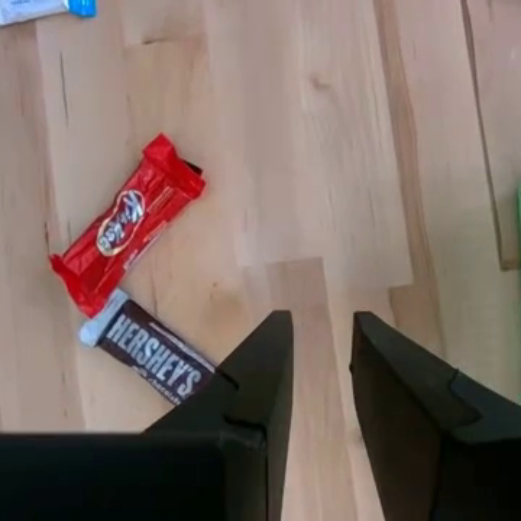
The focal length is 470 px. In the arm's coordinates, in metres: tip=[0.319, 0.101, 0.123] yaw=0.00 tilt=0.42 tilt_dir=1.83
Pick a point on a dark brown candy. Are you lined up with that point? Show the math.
Dark brown candy: pixel (152, 355)
Where the gripper would land: (339, 306)
Offset right in the image ≈ -0.091 m
Offset up in the image ≈ -0.025 m
Image right, in the arm's axes = (cos(yaw), sin(yaw)) = (cos(0.00), sin(0.00)) = (1.000, 0.000)
Image up, in the arm's axes = (-sin(yaw), cos(yaw)) = (0.000, 1.000)
Move = offset right × image right + offset up × image up = -0.091 × (1.000, 0.000) + (-0.025) × (0.000, 1.000) = (-0.091, -0.025) m
New position = tip + move = (0.319, 0.101) + (-0.091, -0.025) = (0.228, 0.076) m
Length of the move = √((-0.091)² + (-0.025)²) = 0.094 m
Lined up (within 0.02 m)? 0.094 ≥ 0.02, so no
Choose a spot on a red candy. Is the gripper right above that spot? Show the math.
Red candy: pixel (128, 219)
Where the gripper would land: (339, 306)
Offset right in the image ≈ -0.102 m
Offset up in the image ≈ 0.042 m
Image right, in the arm's axes = (cos(yaw), sin(yaw)) = (cos(0.00), sin(0.00)) = (1.000, 0.000)
Image up, in the arm's axes = (-sin(yaw), cos(yaw)) = (0.000, 1.000)
Move = offset right × image right + offset up × image up = -0.102 × (1.000, 0.000) + 0.042 × (0.000, 1.000) = (-0.102, 0.042) m
New position = tip + move = (0.319, 0.101) + (-0.102, 0.042) = (0.217, 0.143) m
Length of the move = √((-0.102)² + 0.042²) = 0.110 m
Lined up (within 0.02 m)? 0.110 ≥ 0.02, so no
